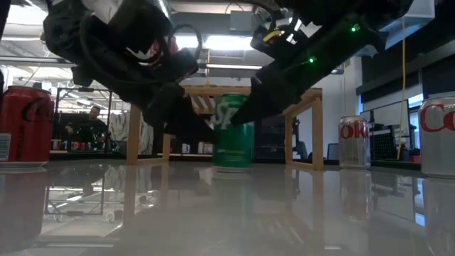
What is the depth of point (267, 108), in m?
0.302
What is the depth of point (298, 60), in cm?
30.9
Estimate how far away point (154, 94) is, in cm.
26.3
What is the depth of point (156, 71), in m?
0.321
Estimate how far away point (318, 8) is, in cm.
28.5
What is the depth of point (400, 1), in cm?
28.5
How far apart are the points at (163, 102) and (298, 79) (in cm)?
18.0
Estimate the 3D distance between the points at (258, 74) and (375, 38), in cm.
15.7
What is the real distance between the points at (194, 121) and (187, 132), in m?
0.017
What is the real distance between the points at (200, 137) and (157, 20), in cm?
17.3
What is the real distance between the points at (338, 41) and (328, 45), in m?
0.012
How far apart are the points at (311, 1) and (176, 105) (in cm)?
20.9
